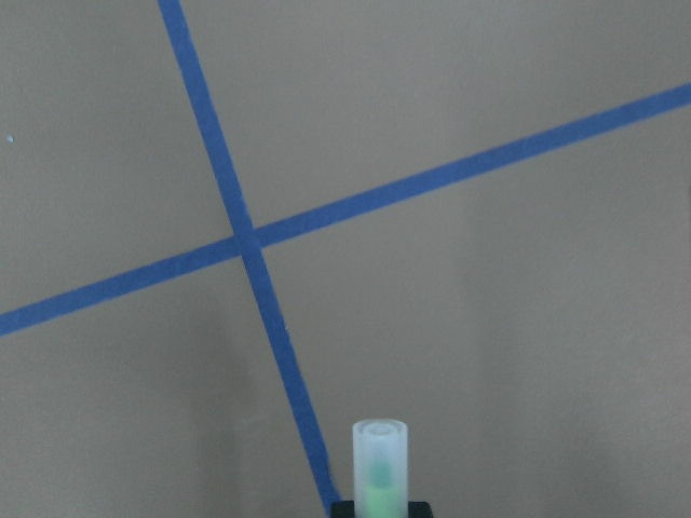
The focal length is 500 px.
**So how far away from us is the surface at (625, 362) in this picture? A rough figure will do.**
25 centimeters

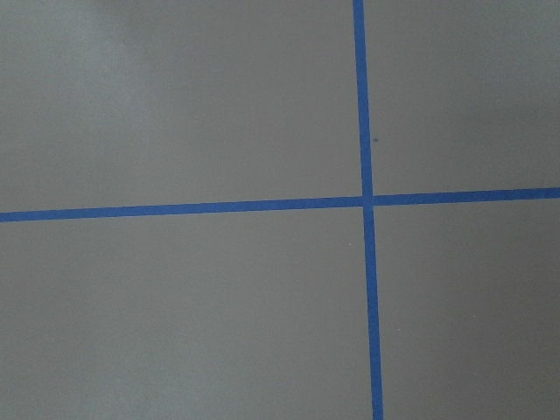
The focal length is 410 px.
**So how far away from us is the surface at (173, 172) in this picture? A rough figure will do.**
42 centimeters

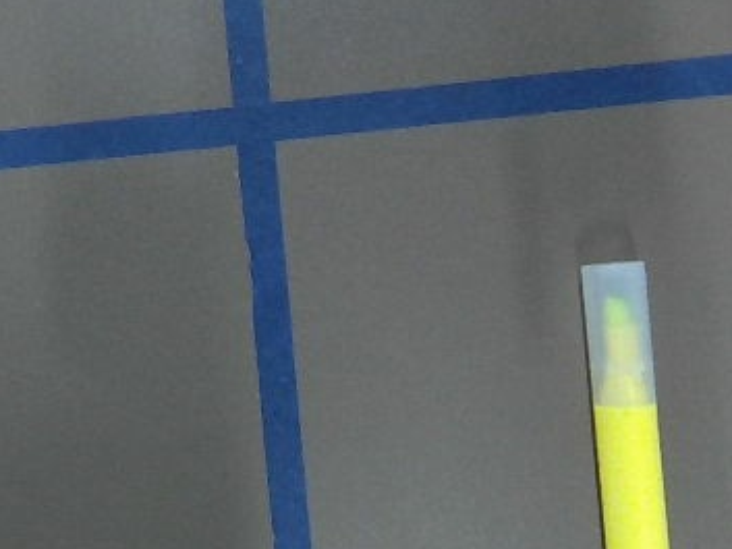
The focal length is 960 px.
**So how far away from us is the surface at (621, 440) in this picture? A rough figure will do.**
25 centimeters

